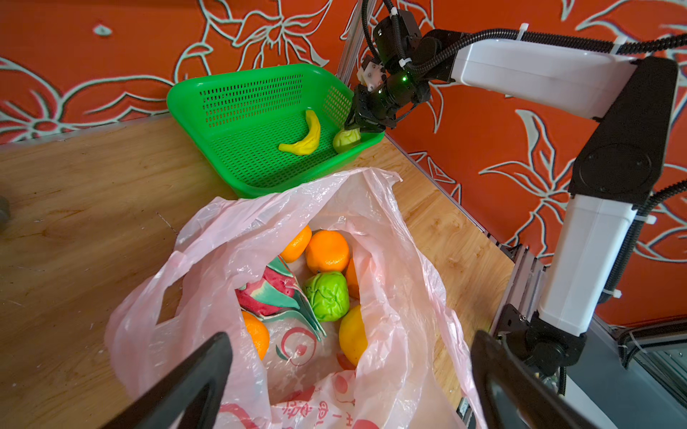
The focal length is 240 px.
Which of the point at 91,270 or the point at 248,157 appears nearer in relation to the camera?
the point at 91,270

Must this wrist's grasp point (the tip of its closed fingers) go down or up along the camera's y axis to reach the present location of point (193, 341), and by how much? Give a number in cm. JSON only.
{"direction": "down", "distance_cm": 4.4}

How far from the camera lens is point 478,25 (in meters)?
0.537

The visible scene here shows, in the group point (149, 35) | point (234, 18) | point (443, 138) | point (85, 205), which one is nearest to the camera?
point (85, 205)

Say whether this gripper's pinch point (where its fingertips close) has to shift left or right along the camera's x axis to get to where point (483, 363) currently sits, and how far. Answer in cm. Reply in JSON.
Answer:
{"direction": "right", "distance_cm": 4.8}

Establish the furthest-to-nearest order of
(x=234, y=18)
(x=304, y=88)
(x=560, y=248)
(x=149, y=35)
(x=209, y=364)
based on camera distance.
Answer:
(x=304, y=88), (x=234, y=18), (x=149, y=35), (x=560, y=248), (x=209, y=364)

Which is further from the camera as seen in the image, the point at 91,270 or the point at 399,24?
the point at 399,24

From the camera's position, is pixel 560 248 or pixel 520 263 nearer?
pixel 560 248

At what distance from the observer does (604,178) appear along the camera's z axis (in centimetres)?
25.7

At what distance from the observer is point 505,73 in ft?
0.992

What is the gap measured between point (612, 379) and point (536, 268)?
0.785ft

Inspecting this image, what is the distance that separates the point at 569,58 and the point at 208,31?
573 mm

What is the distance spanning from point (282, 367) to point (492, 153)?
25.23 inches

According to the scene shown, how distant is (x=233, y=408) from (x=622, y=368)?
814 mm

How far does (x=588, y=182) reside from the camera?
268 mm

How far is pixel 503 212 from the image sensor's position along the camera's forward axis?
66.7 centimetres

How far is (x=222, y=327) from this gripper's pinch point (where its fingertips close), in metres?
0.157

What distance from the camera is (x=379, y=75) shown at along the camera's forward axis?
484 mm

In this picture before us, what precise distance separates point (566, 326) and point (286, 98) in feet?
2.129

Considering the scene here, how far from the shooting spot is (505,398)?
0.077 meters

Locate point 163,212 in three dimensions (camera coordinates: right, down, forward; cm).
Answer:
(-29.4, 0.9, 38.1)

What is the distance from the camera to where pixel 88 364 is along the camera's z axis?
26.7cm

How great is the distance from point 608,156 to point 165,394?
381 millimetres

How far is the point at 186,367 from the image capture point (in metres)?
0.073

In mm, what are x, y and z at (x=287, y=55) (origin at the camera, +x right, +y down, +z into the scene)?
(-159, -363, 622)

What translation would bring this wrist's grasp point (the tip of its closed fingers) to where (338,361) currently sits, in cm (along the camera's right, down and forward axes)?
(-1.5, 16.3, 25.9)

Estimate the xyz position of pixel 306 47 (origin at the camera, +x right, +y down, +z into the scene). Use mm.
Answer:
(-115, -399, 648)
